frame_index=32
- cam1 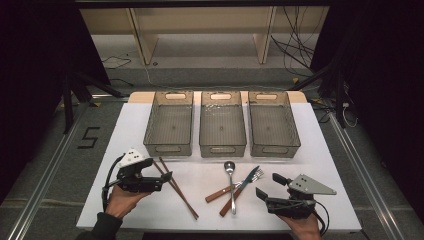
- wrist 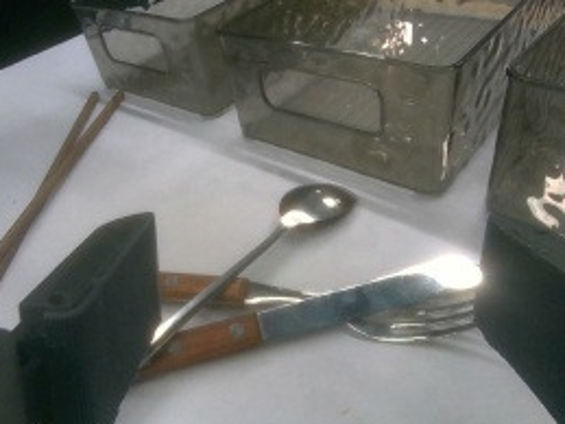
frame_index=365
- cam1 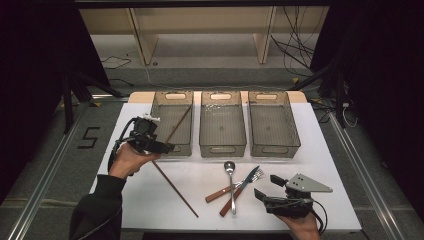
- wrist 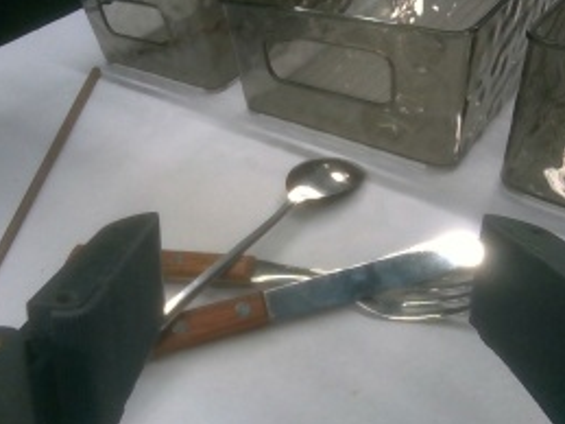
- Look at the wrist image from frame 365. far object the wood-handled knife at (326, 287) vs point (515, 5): point (515, 5)
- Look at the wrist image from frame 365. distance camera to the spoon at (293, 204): 250 mm
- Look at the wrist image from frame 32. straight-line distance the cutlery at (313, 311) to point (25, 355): 148 mm
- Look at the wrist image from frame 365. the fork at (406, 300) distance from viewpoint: 197 mm
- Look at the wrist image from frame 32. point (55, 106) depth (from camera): 421 mm
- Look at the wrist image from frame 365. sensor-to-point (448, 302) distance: 193 mm
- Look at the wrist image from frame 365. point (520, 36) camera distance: 254 mm
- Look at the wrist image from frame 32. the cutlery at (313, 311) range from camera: 203 mm
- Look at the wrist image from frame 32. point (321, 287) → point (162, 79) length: 231 mm
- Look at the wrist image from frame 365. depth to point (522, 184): 227 mm
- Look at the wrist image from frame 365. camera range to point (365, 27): 224 mm
